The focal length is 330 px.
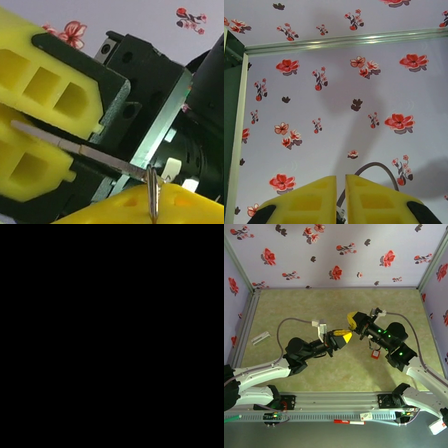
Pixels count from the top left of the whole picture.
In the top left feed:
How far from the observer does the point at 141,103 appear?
5.06 inches

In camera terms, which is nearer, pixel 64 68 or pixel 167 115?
pixel 64 68

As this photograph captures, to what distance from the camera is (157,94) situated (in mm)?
127

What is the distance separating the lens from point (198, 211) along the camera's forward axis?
0.075 metres

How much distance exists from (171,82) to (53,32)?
0.596 m

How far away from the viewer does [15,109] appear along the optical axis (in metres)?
0.110

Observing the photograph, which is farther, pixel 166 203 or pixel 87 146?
pixel 87 146

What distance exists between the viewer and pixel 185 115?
20.5cm

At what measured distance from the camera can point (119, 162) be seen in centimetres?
11.9

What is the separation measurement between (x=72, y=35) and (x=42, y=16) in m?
0.074

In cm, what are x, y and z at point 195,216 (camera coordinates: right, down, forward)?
(1.9, 2.3, 7.3)

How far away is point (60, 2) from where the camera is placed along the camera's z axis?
673mm

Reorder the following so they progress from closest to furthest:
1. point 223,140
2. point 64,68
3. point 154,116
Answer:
1. point 64,68
2. point 154,116
3. point 223,140

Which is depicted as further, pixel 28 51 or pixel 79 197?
pixel 79 197

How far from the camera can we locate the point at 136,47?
145 millimetres

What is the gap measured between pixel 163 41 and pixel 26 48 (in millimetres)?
585

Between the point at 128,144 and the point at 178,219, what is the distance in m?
0.055

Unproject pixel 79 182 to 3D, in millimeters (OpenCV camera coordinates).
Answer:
(-10, 24, 115)

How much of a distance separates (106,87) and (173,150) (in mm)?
67

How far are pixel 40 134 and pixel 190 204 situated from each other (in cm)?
5.1

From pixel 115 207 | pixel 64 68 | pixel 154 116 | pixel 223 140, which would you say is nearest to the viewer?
pixel 115 207

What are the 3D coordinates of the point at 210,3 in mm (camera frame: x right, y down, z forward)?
(197, -219, 628)

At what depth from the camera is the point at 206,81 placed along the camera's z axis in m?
0.200
